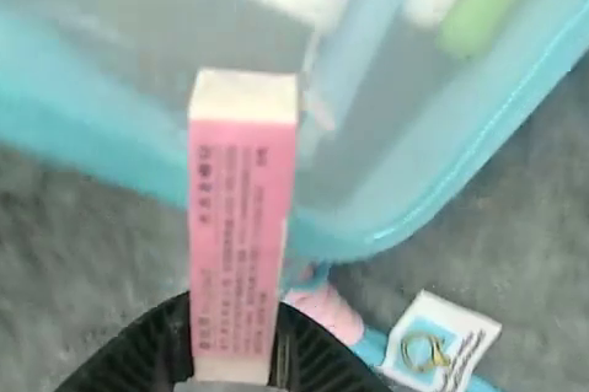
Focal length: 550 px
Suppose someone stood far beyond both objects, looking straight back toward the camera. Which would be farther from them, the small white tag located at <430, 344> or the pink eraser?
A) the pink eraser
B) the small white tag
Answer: A
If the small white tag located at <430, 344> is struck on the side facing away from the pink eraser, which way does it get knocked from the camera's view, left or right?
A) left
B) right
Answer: A
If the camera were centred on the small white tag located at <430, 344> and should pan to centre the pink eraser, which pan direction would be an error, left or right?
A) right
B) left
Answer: A
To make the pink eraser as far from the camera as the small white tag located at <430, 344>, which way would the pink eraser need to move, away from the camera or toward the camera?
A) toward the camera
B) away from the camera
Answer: B
